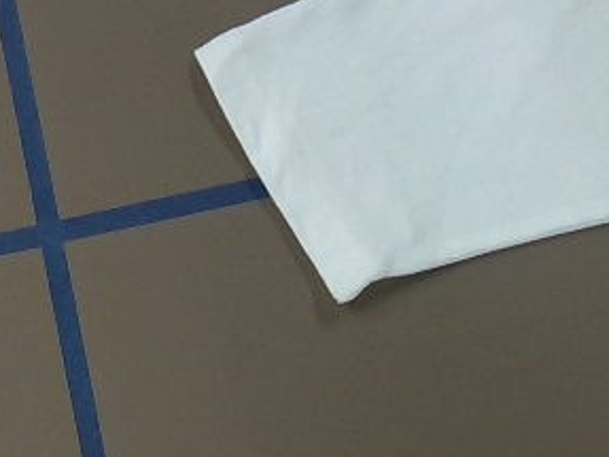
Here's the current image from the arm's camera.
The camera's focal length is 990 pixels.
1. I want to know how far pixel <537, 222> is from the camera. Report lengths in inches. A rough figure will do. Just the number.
17
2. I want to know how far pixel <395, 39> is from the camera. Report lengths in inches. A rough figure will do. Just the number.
18
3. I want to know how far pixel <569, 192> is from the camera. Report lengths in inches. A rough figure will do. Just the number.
17
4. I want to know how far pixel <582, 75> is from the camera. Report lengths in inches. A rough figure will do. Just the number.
18
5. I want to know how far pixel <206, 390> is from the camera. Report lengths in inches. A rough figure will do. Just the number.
17
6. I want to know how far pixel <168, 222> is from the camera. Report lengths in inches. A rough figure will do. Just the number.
17
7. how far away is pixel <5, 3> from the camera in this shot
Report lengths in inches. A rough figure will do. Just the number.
17
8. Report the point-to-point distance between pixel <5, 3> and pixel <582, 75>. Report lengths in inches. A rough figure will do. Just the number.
10
